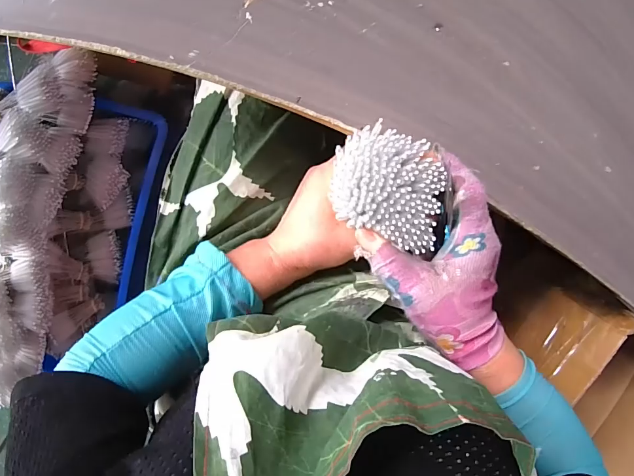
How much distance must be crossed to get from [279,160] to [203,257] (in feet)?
0.400

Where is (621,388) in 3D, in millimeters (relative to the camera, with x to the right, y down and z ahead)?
(620, 270, 594)

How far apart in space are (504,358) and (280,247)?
0.189 metres

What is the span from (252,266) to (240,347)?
0.351 ft

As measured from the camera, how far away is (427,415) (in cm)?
14.3

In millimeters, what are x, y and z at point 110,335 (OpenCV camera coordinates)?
(-152, 66, 260)

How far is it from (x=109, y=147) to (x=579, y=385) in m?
0.786

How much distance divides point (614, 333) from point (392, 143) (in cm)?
37.9

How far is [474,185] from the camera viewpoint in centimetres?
24.6

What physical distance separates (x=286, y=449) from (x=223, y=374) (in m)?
0.049

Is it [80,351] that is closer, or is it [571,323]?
[80,351]

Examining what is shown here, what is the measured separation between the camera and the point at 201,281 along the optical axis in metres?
0.286

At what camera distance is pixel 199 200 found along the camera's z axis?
35.7cm

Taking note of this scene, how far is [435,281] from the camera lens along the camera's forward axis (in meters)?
0.250

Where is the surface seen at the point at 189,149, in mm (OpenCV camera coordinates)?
(-121, -89, 369)

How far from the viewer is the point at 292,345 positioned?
0.682ft

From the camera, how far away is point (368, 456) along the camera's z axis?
0.610ft

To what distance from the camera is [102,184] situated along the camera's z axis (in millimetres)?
612

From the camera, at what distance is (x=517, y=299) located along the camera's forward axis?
1.905ft
